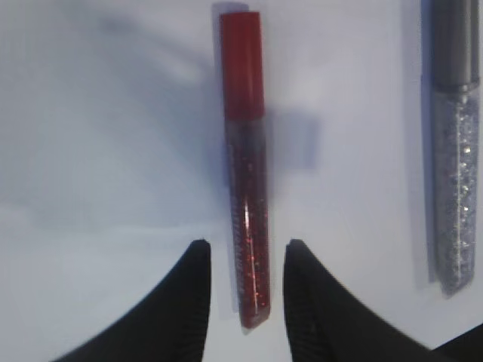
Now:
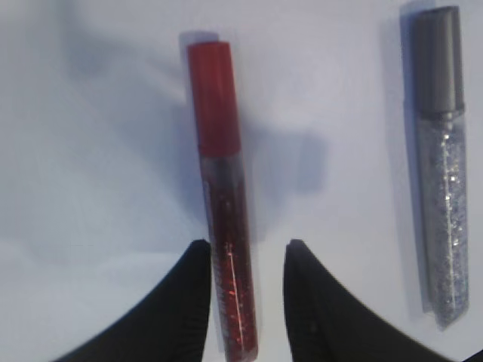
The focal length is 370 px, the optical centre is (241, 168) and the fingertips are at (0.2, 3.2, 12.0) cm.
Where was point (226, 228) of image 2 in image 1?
[247, 189]
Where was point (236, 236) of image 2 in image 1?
[256, 197]
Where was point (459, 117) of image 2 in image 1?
[474, 89]
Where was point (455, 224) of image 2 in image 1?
[465, 194]
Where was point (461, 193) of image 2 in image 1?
[472, 164]
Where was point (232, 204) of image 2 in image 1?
[254, 166]
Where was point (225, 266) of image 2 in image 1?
[244, 225]
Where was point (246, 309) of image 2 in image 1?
[261, 268]
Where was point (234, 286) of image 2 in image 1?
[251, 245]
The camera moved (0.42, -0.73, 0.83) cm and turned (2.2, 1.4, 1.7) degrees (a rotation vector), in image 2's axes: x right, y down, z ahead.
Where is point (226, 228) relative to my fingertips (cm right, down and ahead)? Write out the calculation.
In image 1: (247, 189)
Lens distortion: small
With the camera's turn undone = (247, 189) rotated by (-2.2, -1.4, -1.7) degrees = (239, 203)
Parallax in y = 203 − 228 = -25 px
Pixels from centre = 203 − 168 = 35 px
Depth = (focal length × move down − pixels from centre × move ahead) ÷ parallax = (370 × (-0.73) − 35 × 0.83) ÷ (-25) = (-270.1 − 29.05) ÷ (-25) = -299.15 ÷ (-25) = 12.0 cm
Right of the camera = (x − centre x) × depth ÷ focal length = (226 − 241) × 12.0 ÷ 370 = -0.5 cm
Down from the camera = (y − centre y) × depth ÷ focal length = (228 − 168) × 12.0 ÷ 370 = 1.9 cm
Offset = (right, down, depth) − fingertips = (-0.5, 1.9, 12.0) − (0.2, 3.2, 12.0) = (-0.7, -1.3, 0.0) cm
Is that point where the fingertips would close? maybe
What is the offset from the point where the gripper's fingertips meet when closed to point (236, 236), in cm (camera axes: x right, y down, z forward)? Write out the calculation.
In image 1: (256, 197)
Lens distortion: small
With the camera's turn undone = (256, 197) rotated by (-2.2, -1.4, -1.7) degrees = (248, 211)
Parallax in y = 211 − 236 = -25 px
Pixels from centre = 211 − 168 = 43 px
Depth = (focal length × move down − pixels from centre × move ahead) ÷ parallax = (370 × (-0.73) − 43 × 0.83) ÷ (-25) = (-270.1 − 35.69) ÷ (-25) = -305.79 ÷ (-25) = 12.2 cm
Right of the camera = (x − centre x) × depth ÷ focal length = (236 − 241) × 12.2 ÷ 370 = -0.2 cm
Down from the camera = (y − centre y) × depth ÷ focal length = (236 − 168) × 12.2 ÷ 370 = 2.2 cm
Offset = (right, down, depth) − fingertips = (-0.2, 2.2, 12.2) − (0.2, 3.2, 12.0) = (-0.4, -1.0, 0.2) cm
Is that point where the fingertips would close? yes
